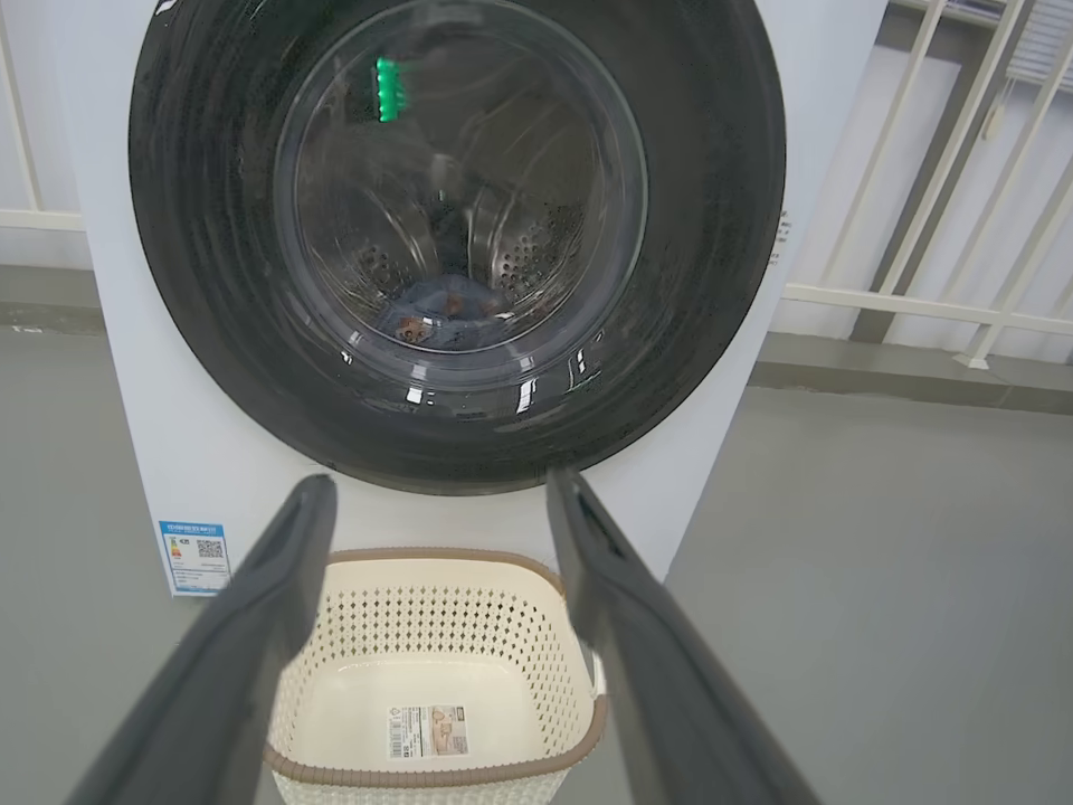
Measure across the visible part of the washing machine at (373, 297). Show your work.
Actual size ≈ 58.2 cm
Opposite edges: (101, 297), (777, 297)
Apparent size = 777 - 101 = 676 px
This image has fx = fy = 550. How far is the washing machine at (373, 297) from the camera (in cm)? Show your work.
Distance = focal length · actual size / apparent size = 550 · 58.2 / 676 = 47.4 cm
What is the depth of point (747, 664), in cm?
62.7
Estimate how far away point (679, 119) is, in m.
0.378
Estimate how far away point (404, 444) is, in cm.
48.9
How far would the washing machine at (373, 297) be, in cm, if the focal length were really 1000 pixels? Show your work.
Distance = focal length · actual size / apparent size = 1000 · 58.2 / 676 = 86.1 cm
